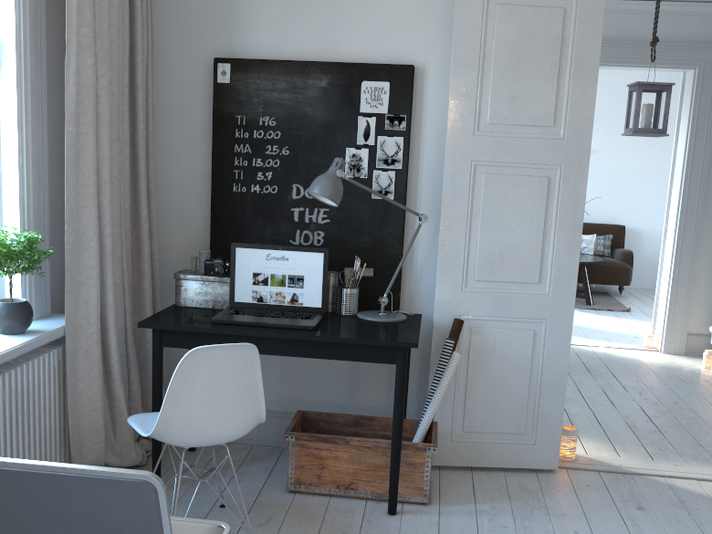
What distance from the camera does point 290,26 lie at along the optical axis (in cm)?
389

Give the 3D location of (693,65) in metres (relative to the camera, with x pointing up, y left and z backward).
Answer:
(1.59, -2.67, -6.55)

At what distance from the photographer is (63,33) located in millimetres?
3503

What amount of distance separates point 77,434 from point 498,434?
1.95 m

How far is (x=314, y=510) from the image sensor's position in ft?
11.0

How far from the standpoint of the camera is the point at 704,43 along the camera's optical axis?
259 inches

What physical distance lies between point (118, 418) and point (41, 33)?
1.63 metres

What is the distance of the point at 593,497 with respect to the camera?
3.67 metres

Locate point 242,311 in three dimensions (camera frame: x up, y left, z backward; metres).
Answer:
(-0.20, 0.50, -3.58)

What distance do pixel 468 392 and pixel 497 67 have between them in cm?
151

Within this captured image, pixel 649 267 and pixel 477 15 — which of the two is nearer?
pixel 477 15

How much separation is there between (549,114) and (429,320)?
3.66 ft

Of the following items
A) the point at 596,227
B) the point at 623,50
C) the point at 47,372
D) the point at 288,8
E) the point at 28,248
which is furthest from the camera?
the point at 596,227

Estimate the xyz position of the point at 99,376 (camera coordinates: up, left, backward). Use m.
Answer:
(-0.46, 1.08, -3.38)

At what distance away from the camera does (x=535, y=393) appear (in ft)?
12.8

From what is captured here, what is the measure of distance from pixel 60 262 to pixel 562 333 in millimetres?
2331

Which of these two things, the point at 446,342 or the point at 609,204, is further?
the point at 609,204

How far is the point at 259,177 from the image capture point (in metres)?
3.93

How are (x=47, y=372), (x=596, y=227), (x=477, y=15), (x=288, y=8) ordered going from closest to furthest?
(x=47, y=372), (x=477, y=15), (x=288, y=8), (x=596, y=227)

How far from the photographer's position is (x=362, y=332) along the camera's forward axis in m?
3.36

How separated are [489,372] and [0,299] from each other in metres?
2.18

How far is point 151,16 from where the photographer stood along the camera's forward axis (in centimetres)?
384

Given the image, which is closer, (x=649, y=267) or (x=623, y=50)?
(x=623, y=50)
